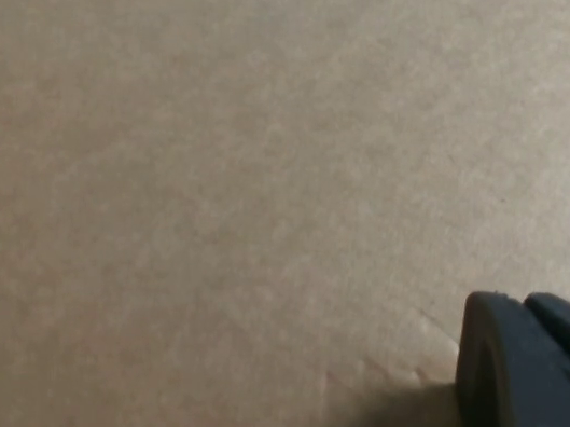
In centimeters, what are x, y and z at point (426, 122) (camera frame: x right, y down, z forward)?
(4.6, -3.0, 21.3)

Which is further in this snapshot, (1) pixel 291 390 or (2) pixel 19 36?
(2) pixel 19 36

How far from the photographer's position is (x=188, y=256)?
0.170 m

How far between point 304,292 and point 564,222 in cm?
8.2

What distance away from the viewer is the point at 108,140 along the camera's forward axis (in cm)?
19.1

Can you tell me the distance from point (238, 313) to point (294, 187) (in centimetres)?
4.5

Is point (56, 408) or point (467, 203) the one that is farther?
point (467, 203)

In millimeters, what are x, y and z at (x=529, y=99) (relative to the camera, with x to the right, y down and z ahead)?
(83, -39, 226)

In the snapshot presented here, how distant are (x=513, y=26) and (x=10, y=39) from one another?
18.1 cm

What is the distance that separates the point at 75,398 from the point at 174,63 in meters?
0.116

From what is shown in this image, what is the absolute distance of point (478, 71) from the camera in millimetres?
232

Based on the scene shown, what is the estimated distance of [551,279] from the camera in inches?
7.10

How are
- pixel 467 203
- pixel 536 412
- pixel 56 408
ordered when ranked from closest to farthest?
pixel 536 412 → pixel 56 408 → pixel 467 203

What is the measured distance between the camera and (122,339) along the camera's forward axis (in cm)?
15.3

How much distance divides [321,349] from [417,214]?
53mm

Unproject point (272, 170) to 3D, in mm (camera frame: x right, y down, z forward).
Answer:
(-4, -13, 192)

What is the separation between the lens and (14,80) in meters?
0.201

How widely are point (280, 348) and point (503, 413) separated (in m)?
0.082

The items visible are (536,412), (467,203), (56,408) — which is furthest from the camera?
(467,203)

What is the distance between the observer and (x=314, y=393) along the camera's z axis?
0.497 feet

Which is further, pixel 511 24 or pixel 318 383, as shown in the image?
pixel 511 24

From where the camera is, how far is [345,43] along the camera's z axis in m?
0.233

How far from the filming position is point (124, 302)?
0.159 meters
